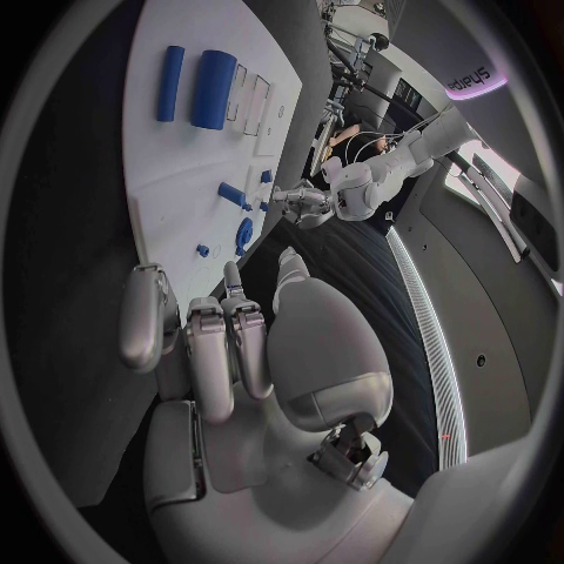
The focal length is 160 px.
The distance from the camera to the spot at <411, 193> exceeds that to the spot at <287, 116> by 213 cm.
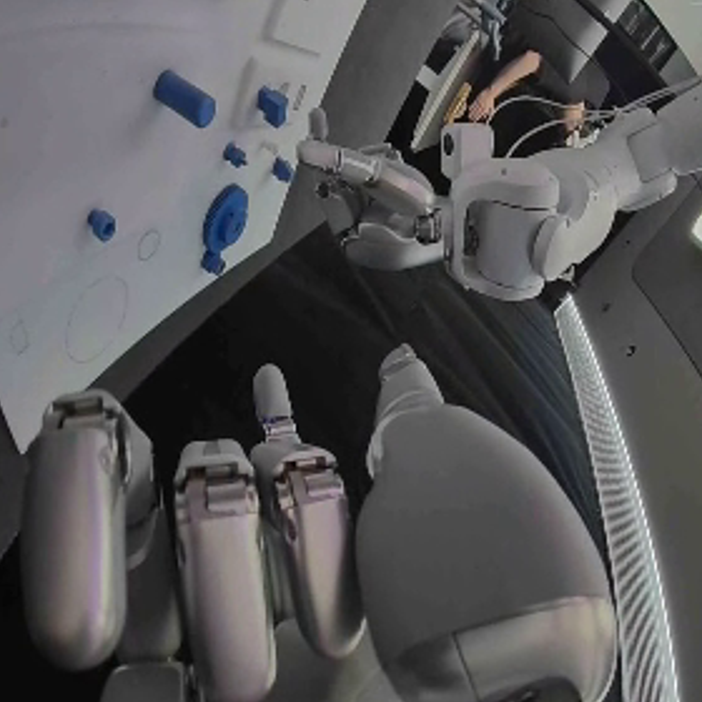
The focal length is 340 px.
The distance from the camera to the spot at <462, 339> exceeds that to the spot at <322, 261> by 35 cm.
